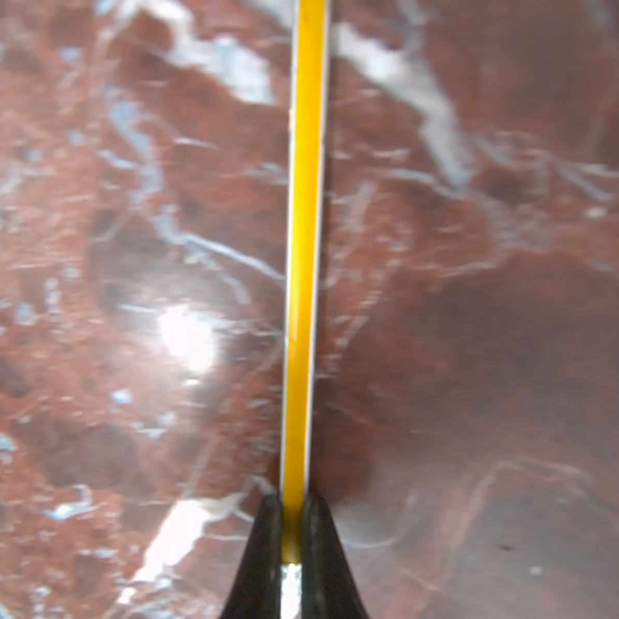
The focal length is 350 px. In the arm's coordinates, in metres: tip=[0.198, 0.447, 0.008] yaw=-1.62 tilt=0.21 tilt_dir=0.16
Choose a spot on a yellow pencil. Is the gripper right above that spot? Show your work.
Yellow pencil: at (310, 35)
Spot straight below the gripper: (293, 504)
Error right in the image ≈ 0.002 m
Error up in the image ≈ 0.105 m
Image right, in the arm's axes = (cos(yaw), sin(yaw)) = (cos(-1.62), sin(-1.62)) = (-0.049, -0.999)
Image up, in the arm's axes = (-sin(yaw), cos(yaw)) = (0.999, -0.049)
Move = error right * image right + error up * image up = 0.002 * (-0.049, -0.999) + 0.105 * (0.999, -0.049) = (0.105, -0.007) m
Goal = tip + move = (0.198, 0.447) + (0.105, -0.007) = (0.303, 0.440) m
Length of the move = sqrt(0.105^2 + (-0.007)^2) = 0.105 m
Lined up (within 0.02 m)? 0.105 >= 0.02, so no
